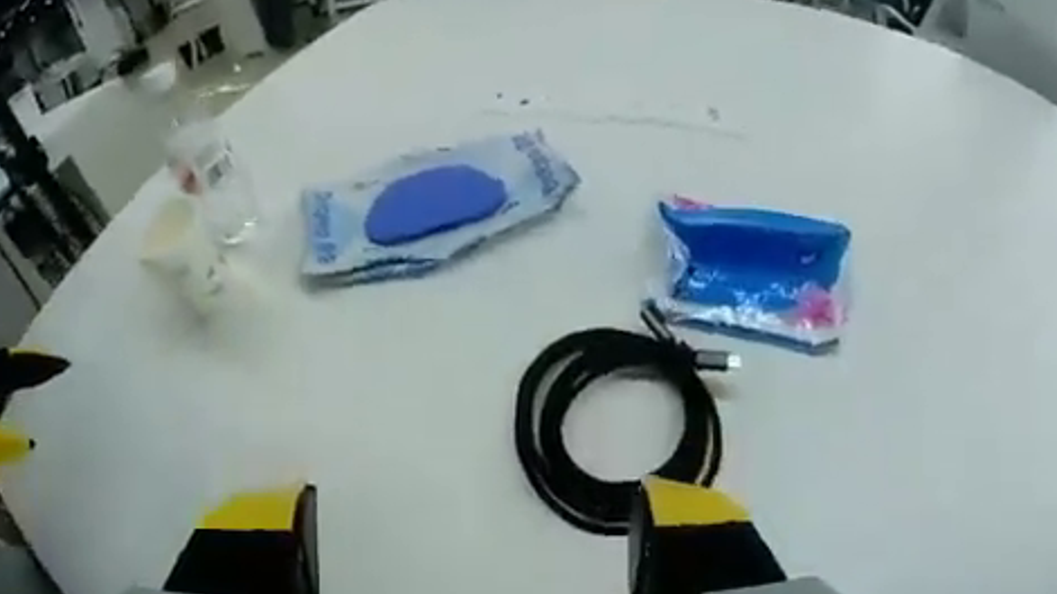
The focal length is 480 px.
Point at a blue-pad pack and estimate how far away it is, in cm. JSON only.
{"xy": [439, 203], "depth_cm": 36.1}
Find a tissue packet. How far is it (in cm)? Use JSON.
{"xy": [754, 268], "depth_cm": 25.9}
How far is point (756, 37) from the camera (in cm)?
53.7
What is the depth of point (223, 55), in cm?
398.7
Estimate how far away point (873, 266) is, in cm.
25.4
